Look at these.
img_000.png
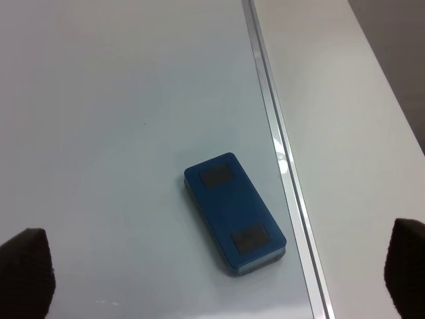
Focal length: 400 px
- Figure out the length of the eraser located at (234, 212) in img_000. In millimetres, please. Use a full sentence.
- End to end, the eraser located at (234, 212) in img_000 spans about 112 mm.
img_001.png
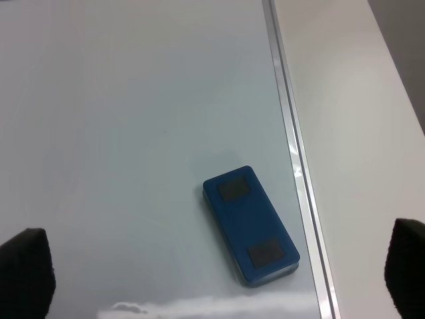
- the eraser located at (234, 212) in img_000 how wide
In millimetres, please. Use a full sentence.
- In reality, the eraser located at (234, 212) in img_000 is 57 mm wide.
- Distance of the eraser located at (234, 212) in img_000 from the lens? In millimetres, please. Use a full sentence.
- The estimated depth of the eraser located at (234, 212) in img_000 from the camera is 364 mm.
